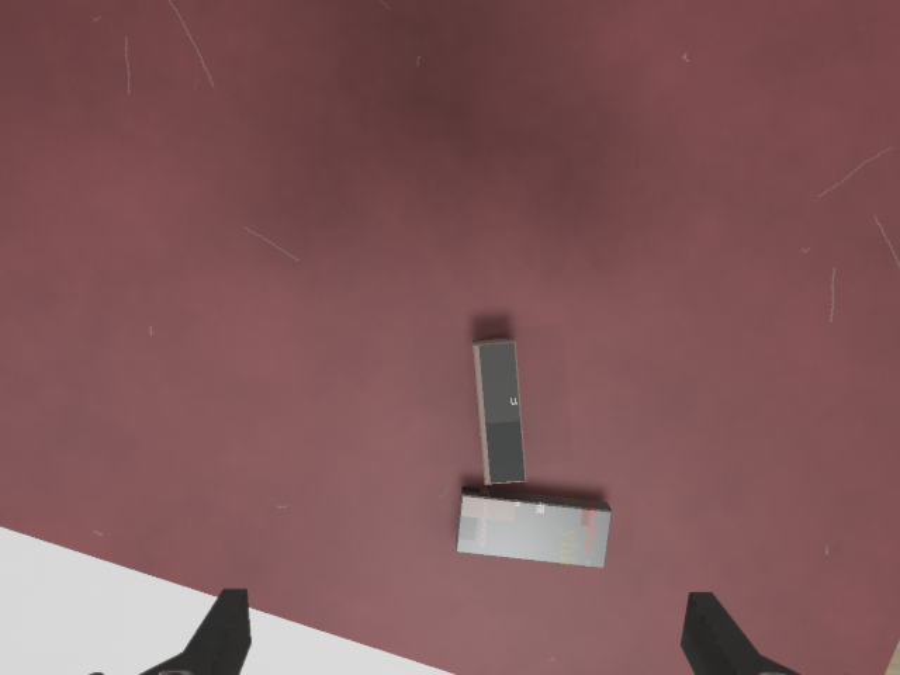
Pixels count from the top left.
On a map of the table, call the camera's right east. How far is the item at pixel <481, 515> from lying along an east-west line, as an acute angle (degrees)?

6 degrees

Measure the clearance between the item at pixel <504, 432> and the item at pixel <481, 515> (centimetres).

1 centimetre

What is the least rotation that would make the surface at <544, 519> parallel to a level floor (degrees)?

0 degrees

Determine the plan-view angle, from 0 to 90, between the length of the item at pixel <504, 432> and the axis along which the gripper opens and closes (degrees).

84 degrees

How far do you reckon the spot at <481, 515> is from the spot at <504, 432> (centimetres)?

5 centimetres

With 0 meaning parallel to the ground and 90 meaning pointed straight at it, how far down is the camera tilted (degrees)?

84 degrees

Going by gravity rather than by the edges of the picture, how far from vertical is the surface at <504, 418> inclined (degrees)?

90 degrees

